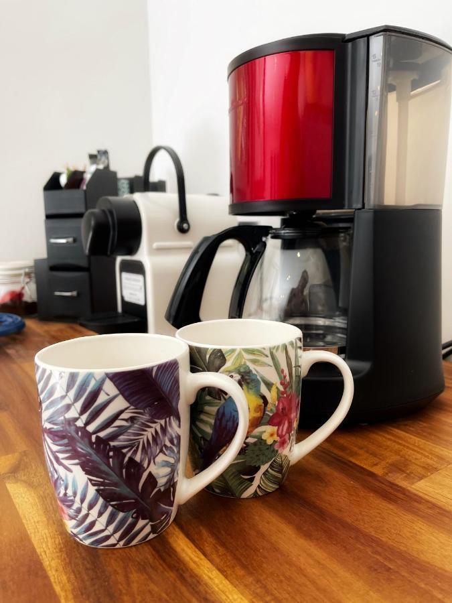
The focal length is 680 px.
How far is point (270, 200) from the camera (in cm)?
57.8
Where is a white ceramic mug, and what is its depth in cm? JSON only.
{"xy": [123, 432], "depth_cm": 42.3}
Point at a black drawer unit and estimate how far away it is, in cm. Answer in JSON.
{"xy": [68, 258], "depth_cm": 108.7}
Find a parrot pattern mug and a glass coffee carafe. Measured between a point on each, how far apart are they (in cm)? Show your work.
Parrot pattern mug: at (264, 395), depth ≈ 46.8 cm
Glass coffee carafe: at (280, 277), depth ≈ 63.9 cm
Offset in the image plane ≈ 9.1 cm
Depth offset = 63.9 − 46.8 = 17.1 cm
Total distance = √(offset in the image plane² + depth offset²) = √(9.1² + 17.1²) = 19.4 cm
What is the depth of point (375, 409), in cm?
57.1
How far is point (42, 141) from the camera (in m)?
1.27
